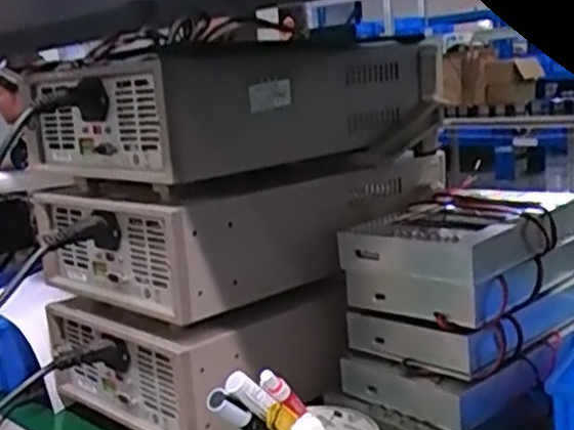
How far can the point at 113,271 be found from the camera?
0.630 metres

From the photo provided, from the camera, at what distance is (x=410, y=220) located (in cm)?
65.9

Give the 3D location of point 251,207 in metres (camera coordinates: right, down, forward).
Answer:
(-0.028, -0.006, 0.599)

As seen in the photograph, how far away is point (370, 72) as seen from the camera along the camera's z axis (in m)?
0.689

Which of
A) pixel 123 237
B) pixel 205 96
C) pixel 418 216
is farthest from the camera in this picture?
pixel 418 216

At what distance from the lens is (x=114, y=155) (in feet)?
1.993

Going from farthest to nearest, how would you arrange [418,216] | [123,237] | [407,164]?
[407,164] → [418,216] → [123,237]

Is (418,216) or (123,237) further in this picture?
(418,216)

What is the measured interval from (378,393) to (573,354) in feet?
0.525

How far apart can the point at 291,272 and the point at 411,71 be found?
235 mm

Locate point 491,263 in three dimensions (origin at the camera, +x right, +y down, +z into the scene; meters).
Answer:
(0.152, 0.036, 0.561)

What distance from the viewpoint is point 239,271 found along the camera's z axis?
1.970 ft

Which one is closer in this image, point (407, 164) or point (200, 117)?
point (200, 117)

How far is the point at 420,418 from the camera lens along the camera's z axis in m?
0.588

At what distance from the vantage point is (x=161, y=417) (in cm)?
61.6

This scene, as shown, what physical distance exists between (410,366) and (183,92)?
0.896 ft

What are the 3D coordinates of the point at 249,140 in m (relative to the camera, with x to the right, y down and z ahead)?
(-0.030, -0.059, 0.598)

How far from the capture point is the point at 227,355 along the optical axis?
595 mm

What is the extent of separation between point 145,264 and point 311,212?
0.151 meters

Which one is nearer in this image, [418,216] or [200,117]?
[200,117]

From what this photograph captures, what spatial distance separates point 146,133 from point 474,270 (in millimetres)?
267

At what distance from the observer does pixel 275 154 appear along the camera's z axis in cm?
62.4

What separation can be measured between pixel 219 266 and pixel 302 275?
0.107m
